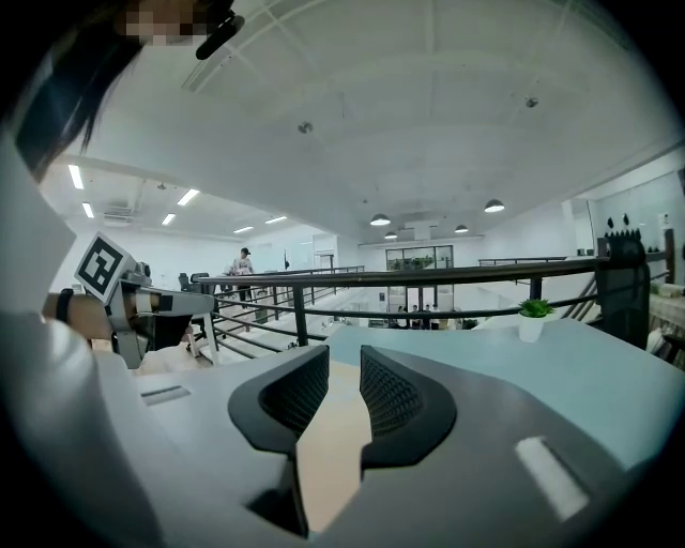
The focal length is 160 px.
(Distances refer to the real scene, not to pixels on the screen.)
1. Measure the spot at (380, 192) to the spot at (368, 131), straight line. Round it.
2.0m.
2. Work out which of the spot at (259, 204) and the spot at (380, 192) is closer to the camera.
The spot at (259, 204).
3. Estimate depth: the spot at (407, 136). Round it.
2.5m.
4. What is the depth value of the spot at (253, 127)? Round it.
1.9m.
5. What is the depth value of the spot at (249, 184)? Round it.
2.2m.
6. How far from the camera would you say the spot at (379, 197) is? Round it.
4.6m.
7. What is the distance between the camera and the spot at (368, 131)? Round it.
2.4m.
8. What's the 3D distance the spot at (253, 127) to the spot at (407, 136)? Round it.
2.7m.
